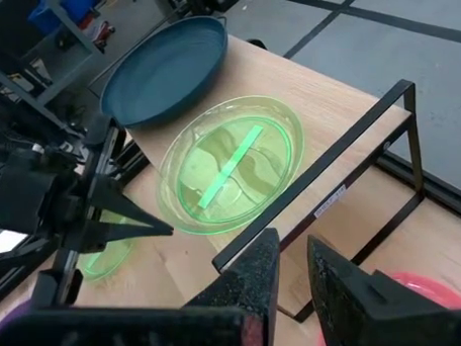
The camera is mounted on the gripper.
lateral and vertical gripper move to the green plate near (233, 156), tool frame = left: 3.5 centimeters, down: 3.3 centimeters
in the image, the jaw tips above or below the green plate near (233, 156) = below
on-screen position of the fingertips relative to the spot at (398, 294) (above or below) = above
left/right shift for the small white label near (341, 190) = right: 5.8 centimeters
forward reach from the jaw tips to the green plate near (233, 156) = 22.0 centimeters
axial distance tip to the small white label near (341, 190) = 15.1 centimeters
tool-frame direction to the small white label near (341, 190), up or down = down
